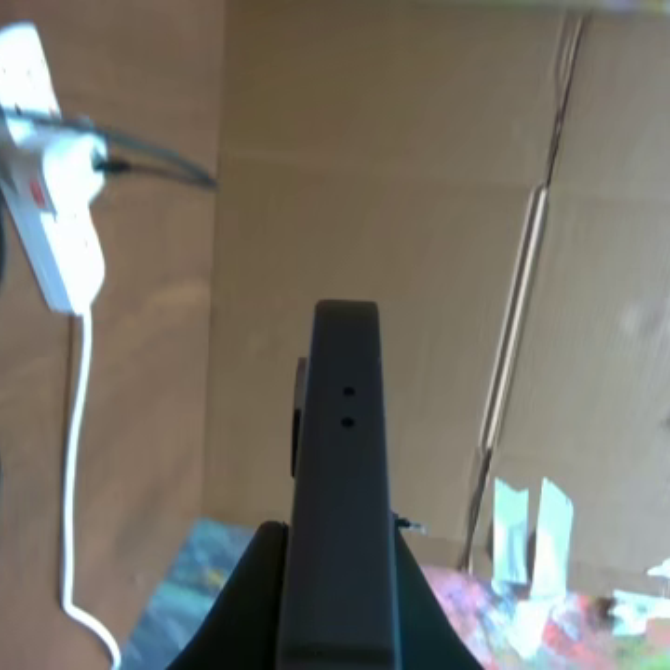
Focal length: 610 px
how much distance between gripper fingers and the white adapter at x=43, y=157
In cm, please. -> 34.5
